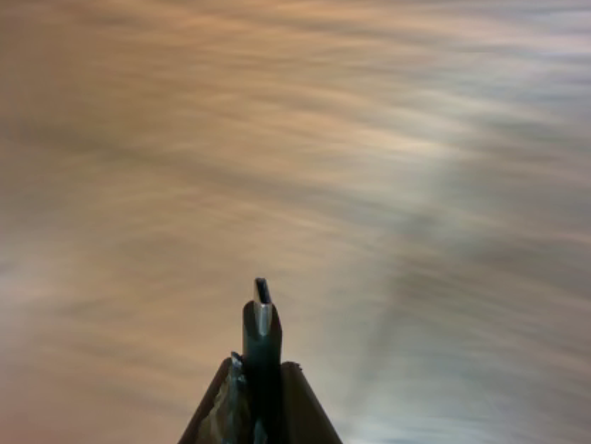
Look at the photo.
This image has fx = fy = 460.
Prompt: Tell me how far it is between the point at column 560, row 409 and the point at column 269, row 68.
(A) 0.595 m (B) 0.316 m (C) 0.168 m (D) 0.089 m
Response: C

Prompt: Guess how far the point at column 95, row 288 is from the lens.
(A) 0.165 m (B) 0.239 m
Response: B

Prompt: Figure out whether the point at column 560, row 409 or the point at column 50, row 77 is nearer the camera.
(A) the point at column 560, row 409 (B) the point at column 50, row 77
Response: A

Prompt: What's the depth of the point at column 269, row 68 in this frame?
(A) 0.412 m (B) 0.894 m (C) 1.937 m (D) 0.190 m
Response: D

